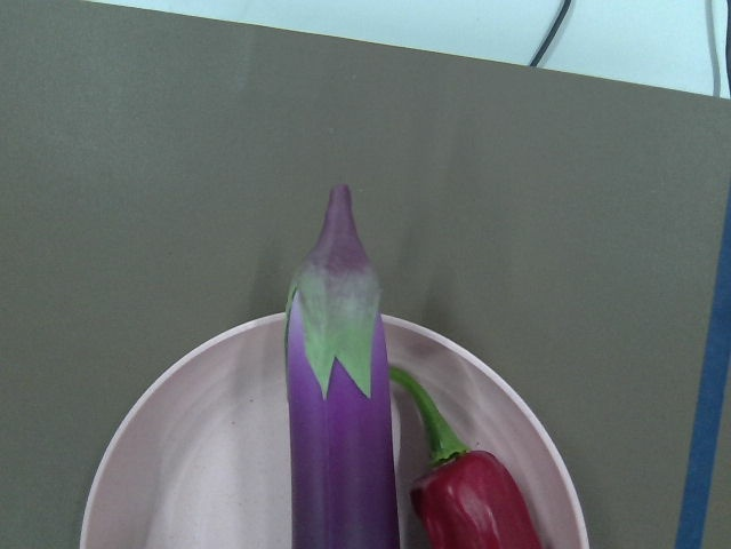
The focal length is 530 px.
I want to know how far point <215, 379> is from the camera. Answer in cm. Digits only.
22.6
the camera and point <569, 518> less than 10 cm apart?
no
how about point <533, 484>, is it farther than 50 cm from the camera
no
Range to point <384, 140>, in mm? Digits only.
248
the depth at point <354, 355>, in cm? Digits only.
17.2
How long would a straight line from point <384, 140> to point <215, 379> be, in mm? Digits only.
132
